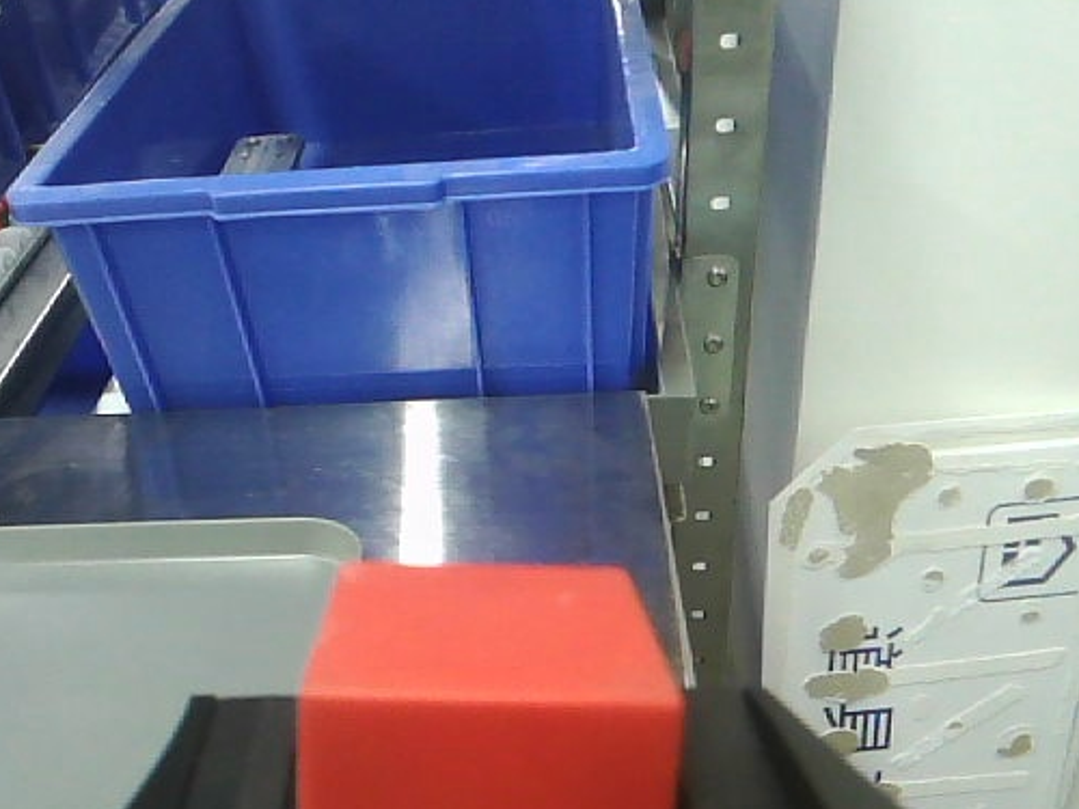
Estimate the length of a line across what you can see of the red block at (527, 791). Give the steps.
Real size ≈ 3.2 cm
Endpoints: (299, 787), (676, 795)
Apparent size = √((676 − 299)² + (795 − 787)²) = 377 px
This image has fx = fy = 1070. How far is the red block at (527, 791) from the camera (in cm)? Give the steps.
Distance from the camera = focal length × real size ÷ apparent size = 1070 × 3.2 ÷ 377 = 9.1 cm
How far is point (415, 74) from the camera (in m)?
0.94
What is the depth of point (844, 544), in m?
0.86
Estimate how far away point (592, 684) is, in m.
0.09
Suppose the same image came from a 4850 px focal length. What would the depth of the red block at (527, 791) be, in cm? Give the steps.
Distance from the camera = focal length × real size ÷ apparent size = 4850 × 3.2 ÷ 377 = 41.2 cm
